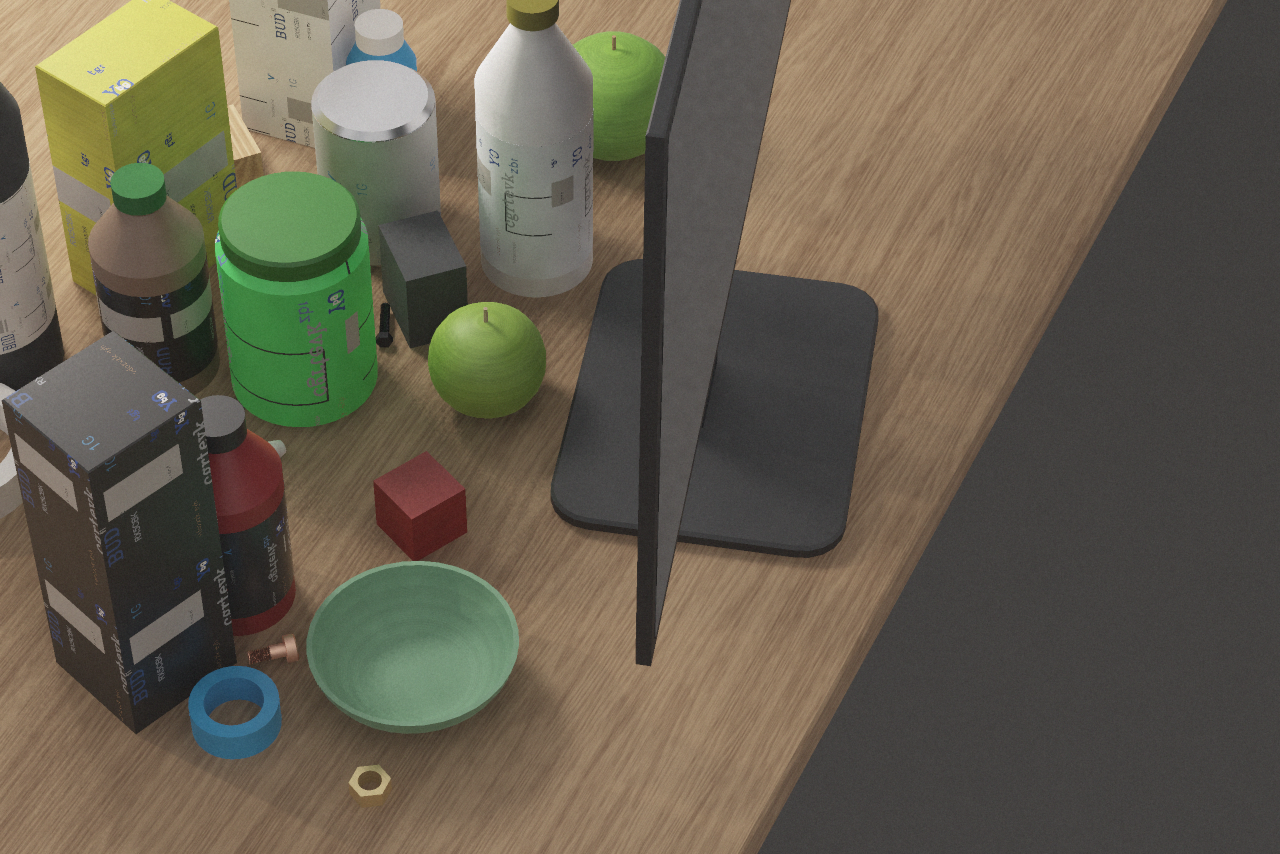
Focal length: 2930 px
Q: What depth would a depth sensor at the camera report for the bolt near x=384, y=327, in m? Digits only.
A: 1.76
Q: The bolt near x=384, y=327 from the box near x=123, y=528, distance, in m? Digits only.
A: 0.34
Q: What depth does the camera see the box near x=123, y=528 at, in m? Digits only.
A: 1.45
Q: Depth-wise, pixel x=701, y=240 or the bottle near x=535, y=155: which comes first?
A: pixel x=701, y=240
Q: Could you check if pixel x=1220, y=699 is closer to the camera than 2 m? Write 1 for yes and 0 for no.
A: 0
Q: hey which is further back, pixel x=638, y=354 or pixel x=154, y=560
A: pixel x=638, y=354
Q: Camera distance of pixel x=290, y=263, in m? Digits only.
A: 1.62
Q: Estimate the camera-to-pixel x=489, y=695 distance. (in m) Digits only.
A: 1.54
